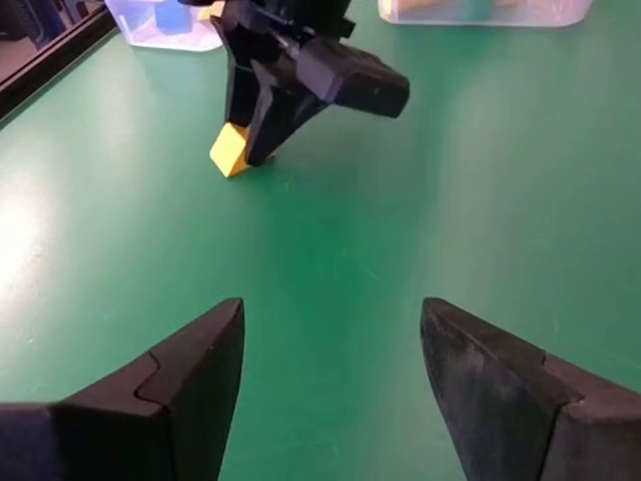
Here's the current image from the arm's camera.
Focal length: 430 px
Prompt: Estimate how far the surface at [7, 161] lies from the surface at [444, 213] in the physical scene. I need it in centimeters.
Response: 35.0 centimeters

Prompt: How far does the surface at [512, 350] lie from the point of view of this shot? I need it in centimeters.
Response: 7.8 centimeters

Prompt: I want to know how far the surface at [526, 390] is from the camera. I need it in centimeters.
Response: 6.7 centimeters

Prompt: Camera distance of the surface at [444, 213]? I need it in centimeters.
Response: 26.0 centimeters

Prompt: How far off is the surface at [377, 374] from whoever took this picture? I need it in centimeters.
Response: 20.0 centimeters

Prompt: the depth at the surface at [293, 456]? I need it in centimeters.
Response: 18.0 centimeters

